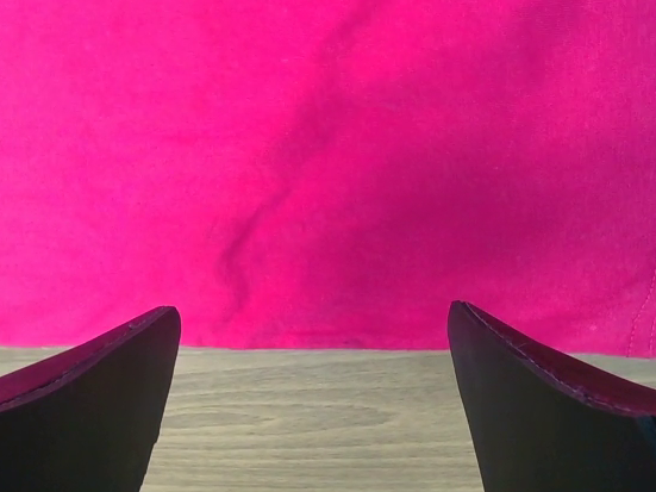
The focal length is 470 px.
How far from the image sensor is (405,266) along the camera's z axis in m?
0.20

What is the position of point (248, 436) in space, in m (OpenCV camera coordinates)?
(-0.043, 0.103, 0.252)

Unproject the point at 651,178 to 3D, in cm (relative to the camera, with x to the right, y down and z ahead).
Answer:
(11.1, -2.3, 16.0)

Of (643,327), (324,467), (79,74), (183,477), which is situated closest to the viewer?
(643,327)

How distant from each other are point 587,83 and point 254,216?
135 millimetres

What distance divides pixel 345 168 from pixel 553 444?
5.12 inches

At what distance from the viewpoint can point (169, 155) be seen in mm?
206

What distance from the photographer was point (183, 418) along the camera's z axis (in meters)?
0.26

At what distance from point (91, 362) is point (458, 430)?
0.17 meters

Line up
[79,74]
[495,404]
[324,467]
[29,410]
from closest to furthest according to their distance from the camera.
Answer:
[29,410], [495,404], [79,74], [324,467]

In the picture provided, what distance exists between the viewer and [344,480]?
0.24m

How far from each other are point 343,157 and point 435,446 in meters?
0.14

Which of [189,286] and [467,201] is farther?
[189,286]

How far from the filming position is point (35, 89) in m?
0.21

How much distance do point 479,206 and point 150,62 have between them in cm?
14.5

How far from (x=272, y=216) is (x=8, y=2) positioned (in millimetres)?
145

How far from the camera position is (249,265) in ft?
0.70

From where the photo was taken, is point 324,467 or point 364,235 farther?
point 324,467

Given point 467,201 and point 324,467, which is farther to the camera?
point 324,467

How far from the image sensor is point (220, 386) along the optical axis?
0.24 metres

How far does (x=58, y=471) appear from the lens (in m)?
0.08

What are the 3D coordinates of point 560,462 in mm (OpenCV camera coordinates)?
(39, 36, 77)

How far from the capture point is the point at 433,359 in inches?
8.13
